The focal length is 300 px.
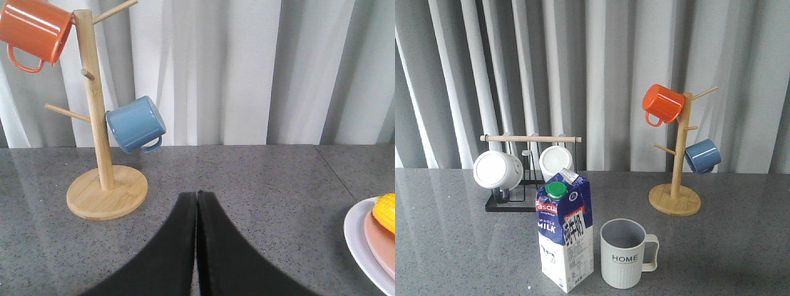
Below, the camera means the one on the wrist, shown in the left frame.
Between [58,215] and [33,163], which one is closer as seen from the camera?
[58,215]

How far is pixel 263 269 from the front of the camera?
67mm

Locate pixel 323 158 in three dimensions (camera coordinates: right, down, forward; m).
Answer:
(0.266, 0.037, 0.635)

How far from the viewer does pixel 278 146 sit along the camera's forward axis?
2.208ft

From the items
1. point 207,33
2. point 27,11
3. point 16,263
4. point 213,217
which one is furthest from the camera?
point 207,33

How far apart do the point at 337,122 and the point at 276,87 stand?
7.18 inches

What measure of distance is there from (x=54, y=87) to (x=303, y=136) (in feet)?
1.775

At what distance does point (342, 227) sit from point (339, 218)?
2.0 centimetres

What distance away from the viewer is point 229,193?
0.533 meters

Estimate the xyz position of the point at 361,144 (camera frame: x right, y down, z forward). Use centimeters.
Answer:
(37.5, 0.9, 69.2)

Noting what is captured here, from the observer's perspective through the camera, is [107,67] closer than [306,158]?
Yes

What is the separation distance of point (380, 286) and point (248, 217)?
0.192 m

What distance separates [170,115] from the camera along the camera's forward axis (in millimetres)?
633

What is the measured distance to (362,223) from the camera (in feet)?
1.407

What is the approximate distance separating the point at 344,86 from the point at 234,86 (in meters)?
0.238

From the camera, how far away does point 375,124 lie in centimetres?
66.7

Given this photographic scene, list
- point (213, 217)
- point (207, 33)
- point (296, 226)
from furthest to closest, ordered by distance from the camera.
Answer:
point (207, 33) > point (296, 226) > point (213, 217)

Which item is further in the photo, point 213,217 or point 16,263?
point 16,263

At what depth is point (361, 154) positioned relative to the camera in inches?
25.62

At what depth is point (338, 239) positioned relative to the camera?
17.67 inches

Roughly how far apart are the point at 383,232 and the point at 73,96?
0.581 meters

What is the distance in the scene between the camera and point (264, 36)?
21.70 inches

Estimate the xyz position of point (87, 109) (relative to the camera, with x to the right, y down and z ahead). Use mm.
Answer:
(-221, -64, 625)
